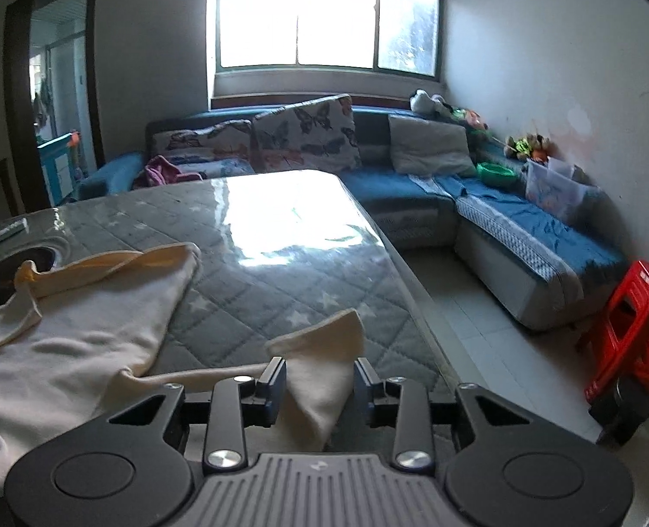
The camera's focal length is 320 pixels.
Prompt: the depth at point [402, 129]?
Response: approximately 1.97 m

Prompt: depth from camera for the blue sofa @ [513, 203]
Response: approximately 1.56 m

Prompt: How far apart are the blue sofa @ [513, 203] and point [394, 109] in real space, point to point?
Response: approximately 1.15 m

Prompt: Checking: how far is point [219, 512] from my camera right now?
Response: approximately 0.04 m

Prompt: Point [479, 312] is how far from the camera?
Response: approximately 1.35 m

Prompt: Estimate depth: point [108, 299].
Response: approximately 0.30 m

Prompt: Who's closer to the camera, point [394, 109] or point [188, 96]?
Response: point [188, 96]

